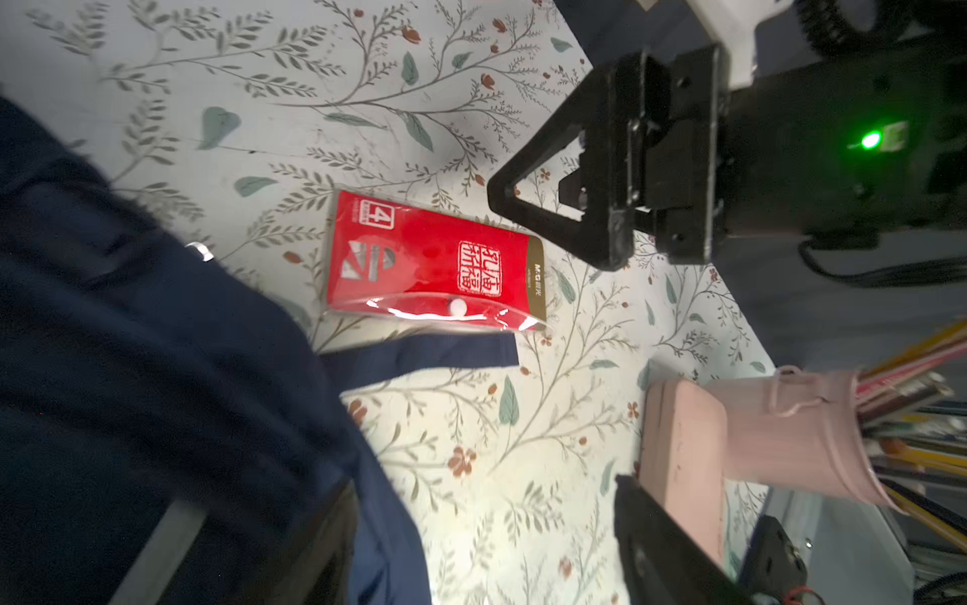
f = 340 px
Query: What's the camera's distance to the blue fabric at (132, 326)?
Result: 11 cm.
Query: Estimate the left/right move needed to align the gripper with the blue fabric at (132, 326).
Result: Left: 12 cm.
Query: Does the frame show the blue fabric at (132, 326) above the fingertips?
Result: Yes.
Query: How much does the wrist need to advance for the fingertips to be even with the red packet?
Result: 16 cm.
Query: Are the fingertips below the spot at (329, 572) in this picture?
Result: No.
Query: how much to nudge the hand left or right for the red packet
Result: Left: 4 cm.
